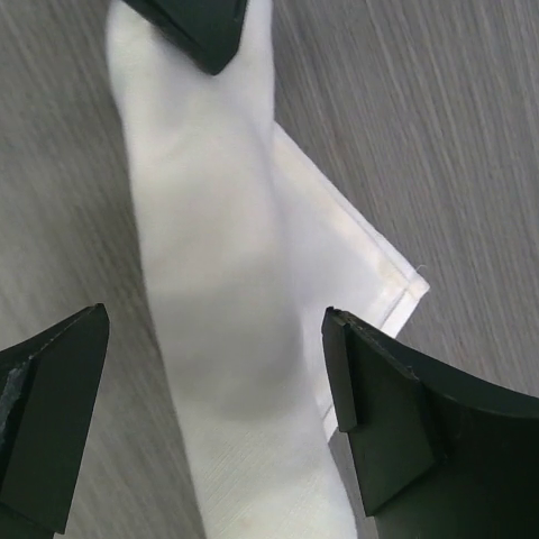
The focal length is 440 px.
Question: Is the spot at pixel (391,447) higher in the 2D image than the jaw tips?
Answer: No.

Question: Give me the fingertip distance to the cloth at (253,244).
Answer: 3.2 centimeters.

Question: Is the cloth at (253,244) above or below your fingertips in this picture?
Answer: Above.

